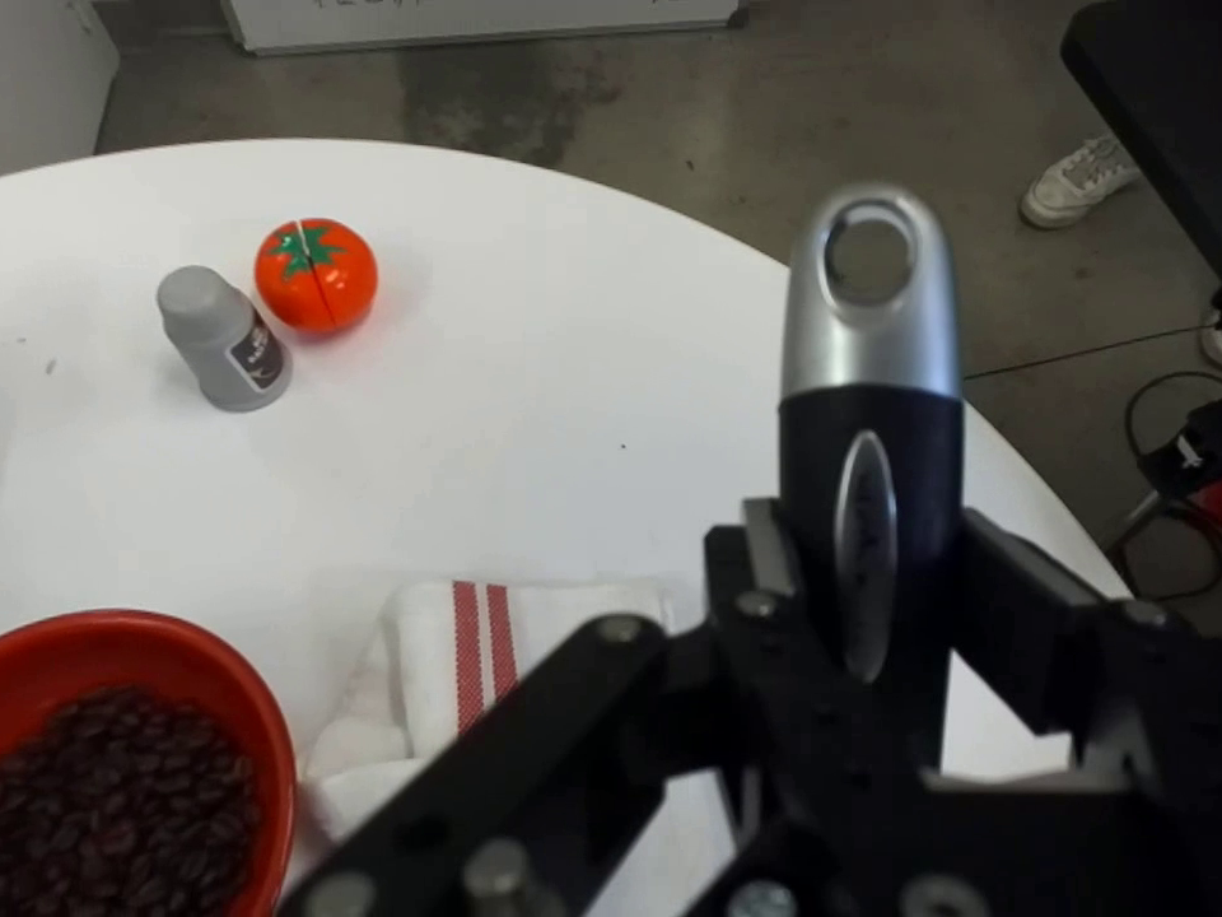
the grey shaker measured length ... 8 cm.
the grey shaker width, estimated ... 4 cm.
viewer distance to the toy tomato ... 46 cm.
lens-to-grey shaker distance ... 43 cm.
